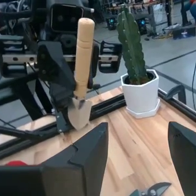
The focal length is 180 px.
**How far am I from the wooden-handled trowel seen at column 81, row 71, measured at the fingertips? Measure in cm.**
around 12.1 centimetres

